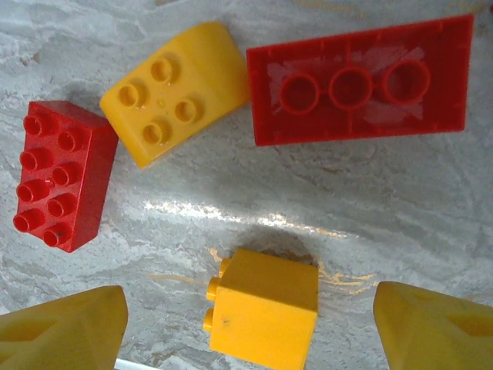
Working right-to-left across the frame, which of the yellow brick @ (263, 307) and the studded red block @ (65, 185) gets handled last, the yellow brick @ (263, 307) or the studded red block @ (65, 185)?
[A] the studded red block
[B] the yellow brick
[A]
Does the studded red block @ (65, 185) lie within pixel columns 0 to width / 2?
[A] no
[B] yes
[B]
